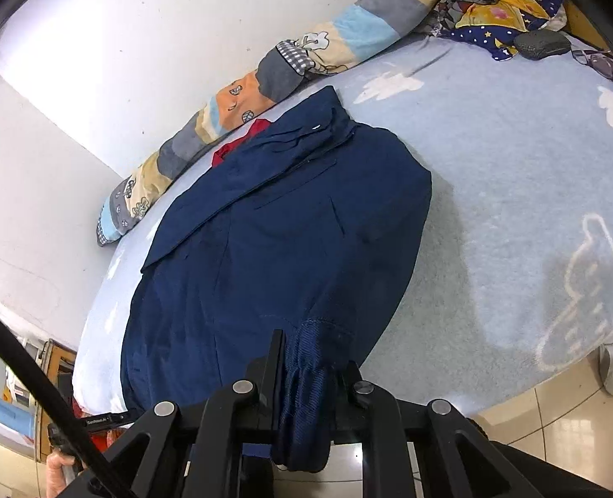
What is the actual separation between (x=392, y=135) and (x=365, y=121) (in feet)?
0.299

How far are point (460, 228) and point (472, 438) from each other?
168mm

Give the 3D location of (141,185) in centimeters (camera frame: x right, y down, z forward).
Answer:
(-67.4, -27.8, 86.8)

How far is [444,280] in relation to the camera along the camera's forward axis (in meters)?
0.167

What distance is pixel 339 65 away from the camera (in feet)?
1.857

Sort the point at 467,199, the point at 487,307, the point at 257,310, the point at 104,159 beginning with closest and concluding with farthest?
1. the point at 487,307
2. the point at 467,199
3. the point at 257,310
4. the point at 104,159

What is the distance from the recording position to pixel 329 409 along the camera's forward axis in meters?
0.072

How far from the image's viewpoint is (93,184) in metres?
1.107

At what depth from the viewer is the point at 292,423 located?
69 mm

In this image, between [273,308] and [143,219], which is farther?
[143,219]

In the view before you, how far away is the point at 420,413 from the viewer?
0.065 meters

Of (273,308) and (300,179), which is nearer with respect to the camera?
(273,308)

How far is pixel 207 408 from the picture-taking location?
6.0 cm

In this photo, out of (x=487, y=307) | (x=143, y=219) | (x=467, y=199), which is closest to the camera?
(x=487, y=307)

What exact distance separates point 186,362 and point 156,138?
4.752ft

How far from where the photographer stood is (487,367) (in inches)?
4.63

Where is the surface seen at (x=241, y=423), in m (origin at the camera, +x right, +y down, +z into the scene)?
(-0.019, 0.052, 0.061)

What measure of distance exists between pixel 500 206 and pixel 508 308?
0.283 feet

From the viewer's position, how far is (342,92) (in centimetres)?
45.8

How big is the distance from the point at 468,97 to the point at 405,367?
33.8cm

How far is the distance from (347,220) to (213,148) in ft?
2.474

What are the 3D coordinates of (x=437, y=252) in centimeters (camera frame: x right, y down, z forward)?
(10.2, 0.1, 18.1)
